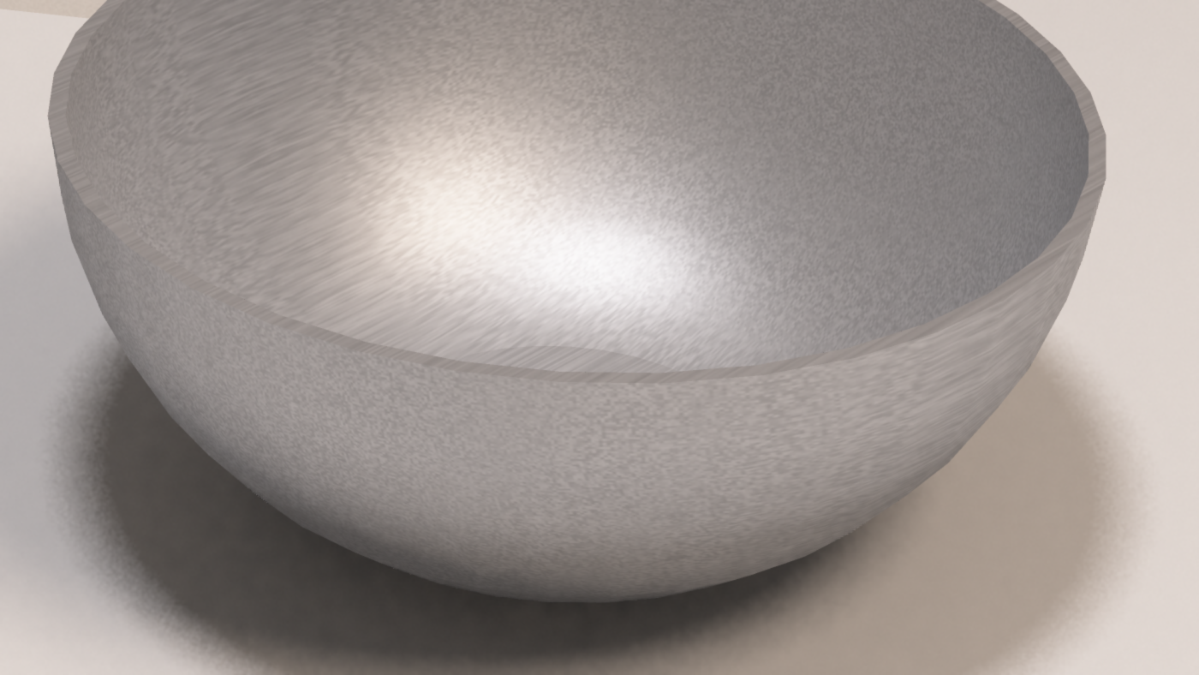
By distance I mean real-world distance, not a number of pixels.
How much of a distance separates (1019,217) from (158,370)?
0.163m

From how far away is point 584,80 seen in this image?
731 millimetres

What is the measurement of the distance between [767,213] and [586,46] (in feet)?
0.161

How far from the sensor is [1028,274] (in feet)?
1.979

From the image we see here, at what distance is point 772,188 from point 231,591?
0.468 ft

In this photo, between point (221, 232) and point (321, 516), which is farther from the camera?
point (221, 232)

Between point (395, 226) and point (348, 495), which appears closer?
point (348, 495)

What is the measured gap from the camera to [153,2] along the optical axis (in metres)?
0.680

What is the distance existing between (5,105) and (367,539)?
0.716 ft

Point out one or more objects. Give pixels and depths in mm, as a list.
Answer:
- bowl [576,259]: 726 mm

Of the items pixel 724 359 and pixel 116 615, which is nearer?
pixel 116 615

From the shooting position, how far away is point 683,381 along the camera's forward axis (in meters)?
0.570

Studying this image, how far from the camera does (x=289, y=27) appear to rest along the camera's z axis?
2.329 feet

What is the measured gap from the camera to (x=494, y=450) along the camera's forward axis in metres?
0.578

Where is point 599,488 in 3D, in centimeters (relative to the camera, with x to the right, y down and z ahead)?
(0.0, 2.4, 58.4)

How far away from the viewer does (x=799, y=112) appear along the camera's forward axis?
721 mm

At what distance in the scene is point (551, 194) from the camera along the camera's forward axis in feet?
2.393

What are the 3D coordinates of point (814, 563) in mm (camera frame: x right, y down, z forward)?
(38, 40, 663)
